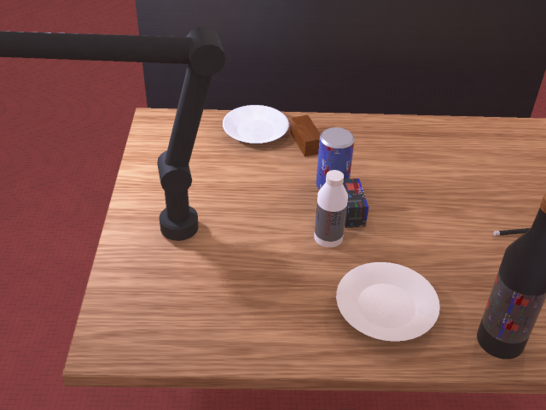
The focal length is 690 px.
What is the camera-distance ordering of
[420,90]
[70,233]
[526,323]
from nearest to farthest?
[526,323] → [420,90] → [70,233]

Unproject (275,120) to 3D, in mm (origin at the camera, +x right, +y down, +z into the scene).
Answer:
(7, -187, 1543)

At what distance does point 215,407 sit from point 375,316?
2.644 feet

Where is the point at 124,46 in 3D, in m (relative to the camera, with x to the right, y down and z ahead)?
(-0.226, -0.242, 1.065)

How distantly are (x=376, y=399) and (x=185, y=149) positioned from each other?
3.273 ft

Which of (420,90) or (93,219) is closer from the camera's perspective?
(420,90)

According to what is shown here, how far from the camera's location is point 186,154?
3.802ft

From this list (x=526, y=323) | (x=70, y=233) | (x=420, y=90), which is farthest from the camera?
(x=70, y=233)

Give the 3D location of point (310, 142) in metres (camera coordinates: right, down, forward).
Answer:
(0.079, -0.131, 1.443)

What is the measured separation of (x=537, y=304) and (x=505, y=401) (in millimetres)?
938

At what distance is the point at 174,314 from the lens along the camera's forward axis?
1139mm

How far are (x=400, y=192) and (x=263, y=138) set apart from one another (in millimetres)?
323

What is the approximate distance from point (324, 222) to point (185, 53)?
0.386 meters

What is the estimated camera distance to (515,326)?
103.4 centimetres

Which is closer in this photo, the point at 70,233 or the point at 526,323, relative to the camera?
the point at 526,323

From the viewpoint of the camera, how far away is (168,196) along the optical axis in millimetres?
1218

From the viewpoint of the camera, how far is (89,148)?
2.613 meters

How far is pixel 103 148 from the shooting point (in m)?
2.615

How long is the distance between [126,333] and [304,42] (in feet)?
2.872

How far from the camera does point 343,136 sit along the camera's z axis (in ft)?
4.318

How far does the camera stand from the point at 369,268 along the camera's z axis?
1205mm

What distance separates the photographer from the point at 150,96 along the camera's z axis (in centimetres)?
177.6
